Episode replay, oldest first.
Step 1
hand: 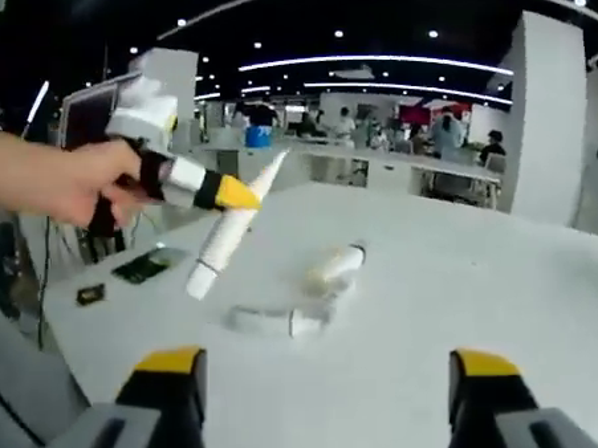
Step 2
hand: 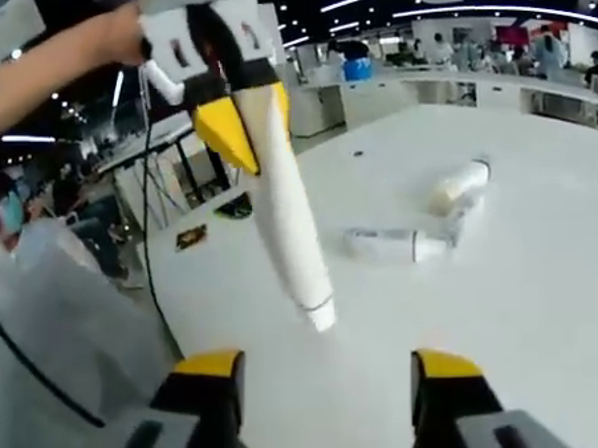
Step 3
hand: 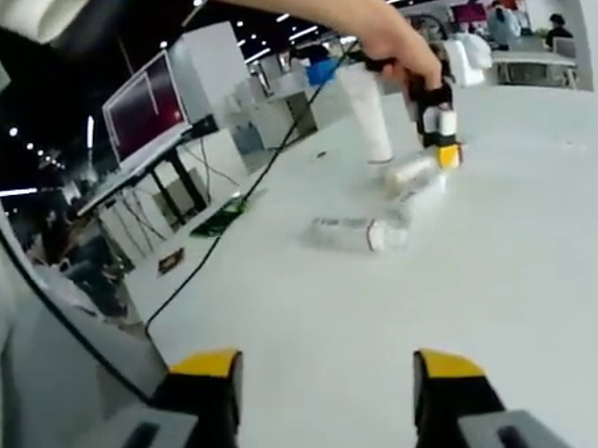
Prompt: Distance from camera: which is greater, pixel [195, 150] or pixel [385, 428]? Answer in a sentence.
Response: It's pixel [195, 150].

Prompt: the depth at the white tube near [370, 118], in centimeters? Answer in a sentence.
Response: The camera is 37.6 centimeters from the white tube near [370, 118].

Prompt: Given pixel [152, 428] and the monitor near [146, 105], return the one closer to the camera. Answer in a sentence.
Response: It's pixel [152, 428].

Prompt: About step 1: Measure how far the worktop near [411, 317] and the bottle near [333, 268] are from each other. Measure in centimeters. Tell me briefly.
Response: approx 14.6 centimeters

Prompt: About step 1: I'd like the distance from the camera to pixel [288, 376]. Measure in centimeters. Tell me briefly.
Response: Maybe 27.3 centimeters.

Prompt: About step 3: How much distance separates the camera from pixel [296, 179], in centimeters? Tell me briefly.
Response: Looks like 56.1 centimeters.

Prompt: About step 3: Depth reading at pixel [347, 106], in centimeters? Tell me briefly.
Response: Looks like 281.6 centimeters.

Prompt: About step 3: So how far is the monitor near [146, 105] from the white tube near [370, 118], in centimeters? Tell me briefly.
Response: 65.7 centimeters or so.

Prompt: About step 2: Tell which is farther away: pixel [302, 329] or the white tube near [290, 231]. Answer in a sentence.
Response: I'd go with pixel [302, 329].

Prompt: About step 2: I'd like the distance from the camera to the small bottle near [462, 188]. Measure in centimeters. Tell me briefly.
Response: 32.8 centimeters.

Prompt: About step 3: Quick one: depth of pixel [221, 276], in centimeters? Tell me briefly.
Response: Roughly 37.0 centimeters.

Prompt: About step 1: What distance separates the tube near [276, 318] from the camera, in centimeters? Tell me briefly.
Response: Around 33.3 centimeters.

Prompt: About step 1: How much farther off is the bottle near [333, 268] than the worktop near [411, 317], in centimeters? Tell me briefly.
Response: Around 7.8 centimeters, I think.

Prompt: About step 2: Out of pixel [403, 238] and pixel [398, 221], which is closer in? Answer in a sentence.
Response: Pixel [403, 238] is closest.

